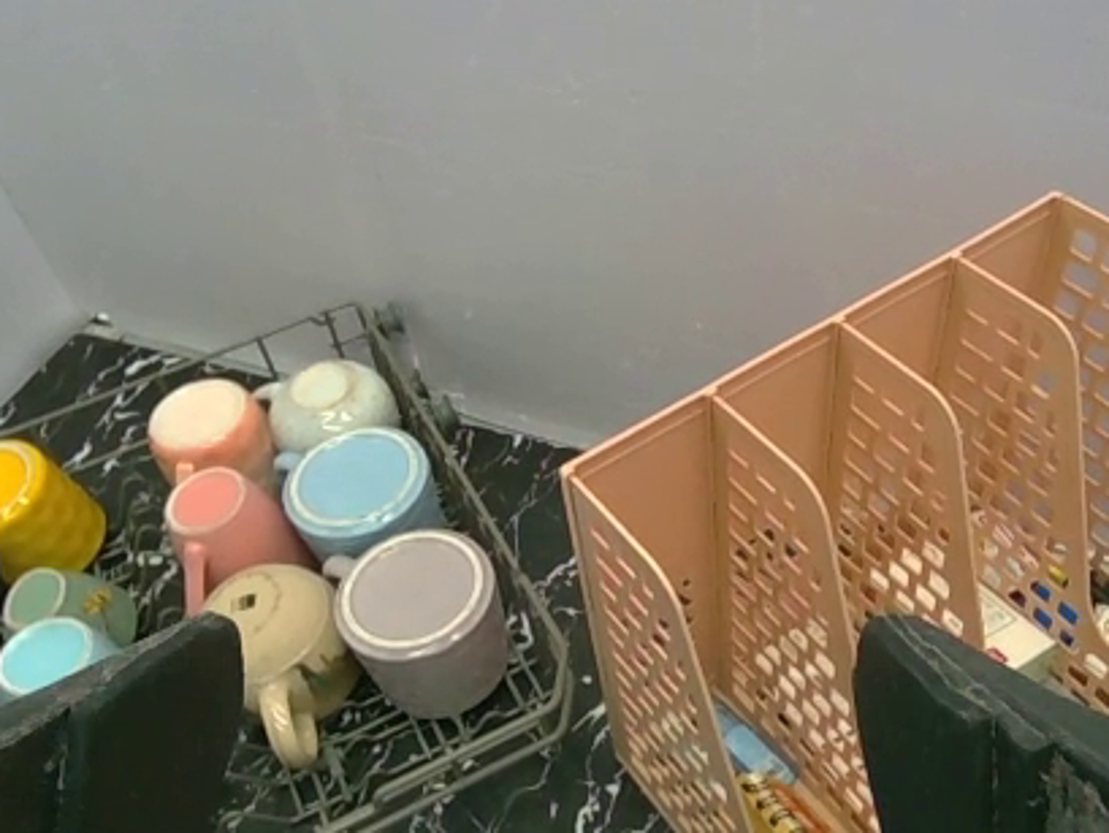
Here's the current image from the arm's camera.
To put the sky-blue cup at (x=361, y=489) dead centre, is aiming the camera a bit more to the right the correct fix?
No.
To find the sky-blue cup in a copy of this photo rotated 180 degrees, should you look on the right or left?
Right.
